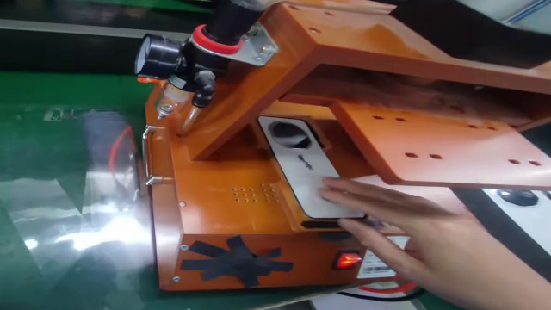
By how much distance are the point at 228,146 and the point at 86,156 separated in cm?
19.9

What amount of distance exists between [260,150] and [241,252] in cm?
15.2

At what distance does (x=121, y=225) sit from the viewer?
1.019 ft

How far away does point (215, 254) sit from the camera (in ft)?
0.910

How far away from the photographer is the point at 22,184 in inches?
10.20

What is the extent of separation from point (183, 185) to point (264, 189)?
0.303ft

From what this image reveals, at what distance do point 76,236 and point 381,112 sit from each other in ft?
1.098

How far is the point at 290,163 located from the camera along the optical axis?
1.212 ft

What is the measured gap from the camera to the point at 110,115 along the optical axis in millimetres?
392

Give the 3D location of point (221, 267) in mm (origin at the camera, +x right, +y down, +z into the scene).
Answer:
(-51, 143, 287)

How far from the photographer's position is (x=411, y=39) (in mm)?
238

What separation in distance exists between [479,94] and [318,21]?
227 mm

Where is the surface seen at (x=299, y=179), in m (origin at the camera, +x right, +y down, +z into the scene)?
(0.021, 0.036, 0.358)

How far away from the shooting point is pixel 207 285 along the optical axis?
0.953 ft

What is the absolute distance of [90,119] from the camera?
365 millimetres

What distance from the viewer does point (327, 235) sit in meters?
0.345

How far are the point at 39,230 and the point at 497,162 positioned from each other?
15.95 inches

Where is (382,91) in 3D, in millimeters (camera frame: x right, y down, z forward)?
(77, -69, 278)
